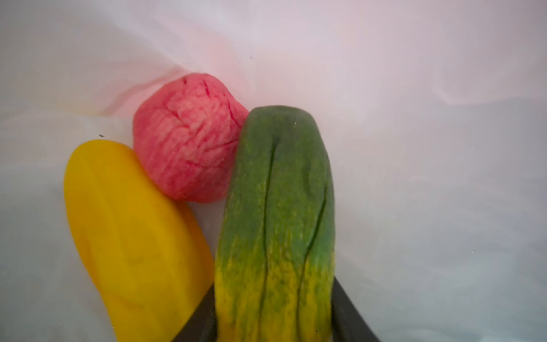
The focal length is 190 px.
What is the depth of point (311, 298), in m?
0.06
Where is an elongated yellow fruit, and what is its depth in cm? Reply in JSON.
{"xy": [141, 244], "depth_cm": 9.3}
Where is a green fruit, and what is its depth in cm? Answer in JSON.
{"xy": [274, 264], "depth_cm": 6.2}
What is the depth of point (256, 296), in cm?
6.1
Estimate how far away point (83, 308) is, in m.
0.12
